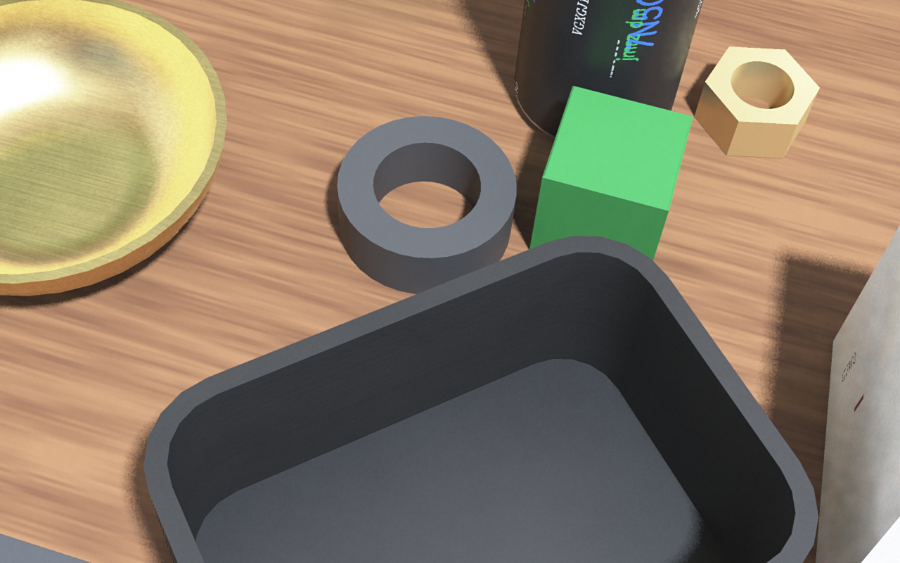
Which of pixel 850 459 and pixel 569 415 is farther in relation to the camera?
pixel 569 415

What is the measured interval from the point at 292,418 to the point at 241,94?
0.140 metres

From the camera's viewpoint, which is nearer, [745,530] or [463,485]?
[745,530]

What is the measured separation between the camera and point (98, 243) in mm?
383

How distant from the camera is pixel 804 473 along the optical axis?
0.294 metres

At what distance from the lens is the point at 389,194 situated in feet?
1.324

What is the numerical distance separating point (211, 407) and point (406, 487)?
0.068 meters

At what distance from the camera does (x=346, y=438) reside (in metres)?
0.349

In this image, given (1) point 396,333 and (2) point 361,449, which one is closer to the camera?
(1) point 396,333

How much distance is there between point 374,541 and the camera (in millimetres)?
336

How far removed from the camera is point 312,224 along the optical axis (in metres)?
0.396

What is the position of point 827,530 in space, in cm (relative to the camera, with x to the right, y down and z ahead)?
(9.8, 6.5, 33.6)

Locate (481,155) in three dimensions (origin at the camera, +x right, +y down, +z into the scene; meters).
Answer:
(0.010, -0.038, 0.389)

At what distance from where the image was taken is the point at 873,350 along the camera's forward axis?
331mm

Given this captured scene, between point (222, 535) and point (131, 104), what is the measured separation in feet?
0.487

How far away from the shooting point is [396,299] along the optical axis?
1.253 ft

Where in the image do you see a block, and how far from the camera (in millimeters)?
[611, 171], 366 millimeters

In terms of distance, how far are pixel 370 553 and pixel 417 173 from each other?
12.5 centimetres
